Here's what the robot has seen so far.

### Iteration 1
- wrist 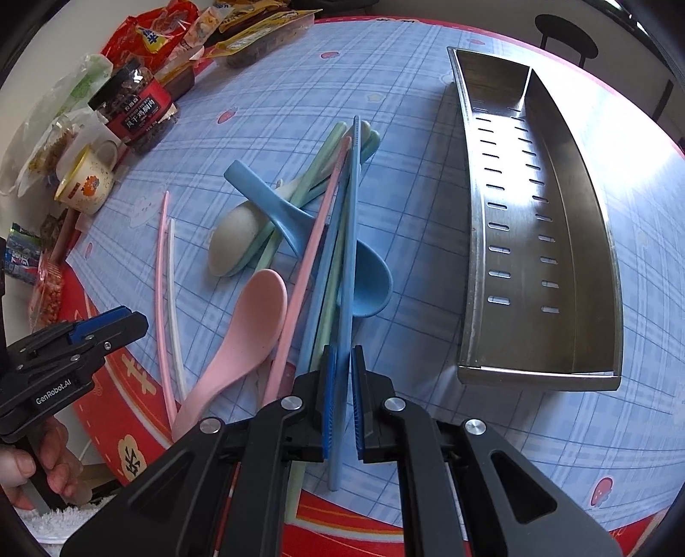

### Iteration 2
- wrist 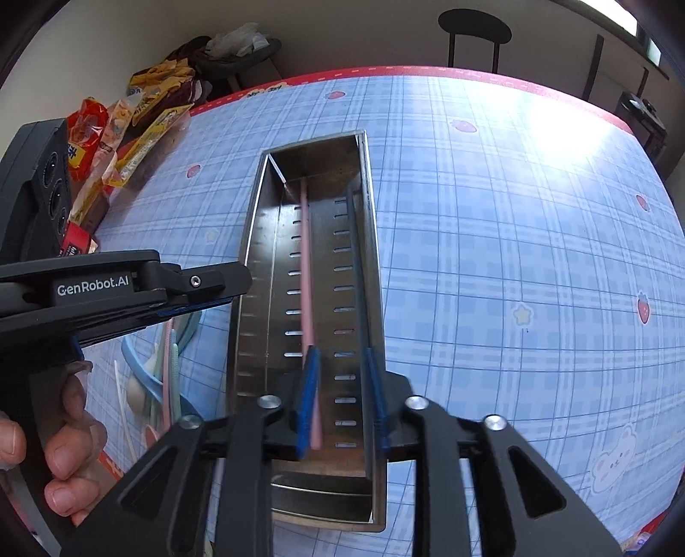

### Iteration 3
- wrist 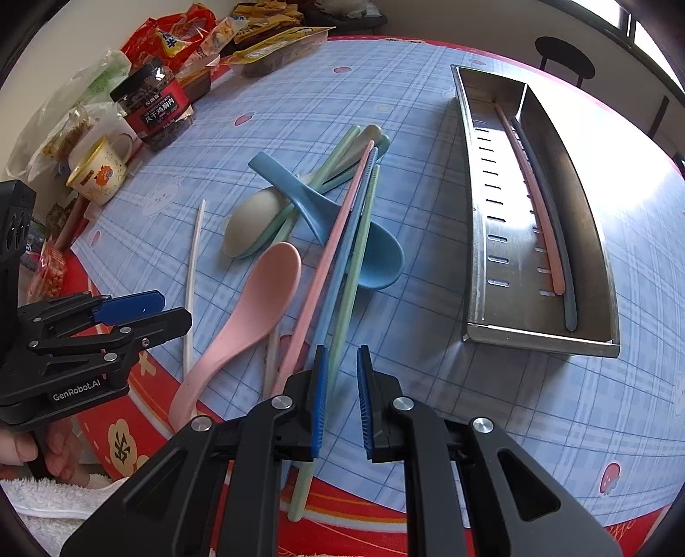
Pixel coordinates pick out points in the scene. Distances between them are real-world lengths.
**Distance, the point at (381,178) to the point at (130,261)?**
around 26.1 centimetres

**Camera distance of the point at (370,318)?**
around 15.0 centimetres

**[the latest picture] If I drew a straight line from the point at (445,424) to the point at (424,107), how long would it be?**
around 28.0 centimetres

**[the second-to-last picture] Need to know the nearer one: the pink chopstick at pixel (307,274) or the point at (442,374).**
the point at (442,374)

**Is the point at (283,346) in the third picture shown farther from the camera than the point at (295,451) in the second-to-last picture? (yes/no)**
yes

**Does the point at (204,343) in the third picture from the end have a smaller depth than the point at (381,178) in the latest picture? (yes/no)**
yes

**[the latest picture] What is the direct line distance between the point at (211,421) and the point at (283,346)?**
around 8.6 centimetres

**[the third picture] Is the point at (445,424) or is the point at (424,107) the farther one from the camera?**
the point at (424,107)

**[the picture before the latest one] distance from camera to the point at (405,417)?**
around 7.4 centimetres

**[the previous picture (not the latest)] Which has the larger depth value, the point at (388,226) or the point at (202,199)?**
the point at (202,199)

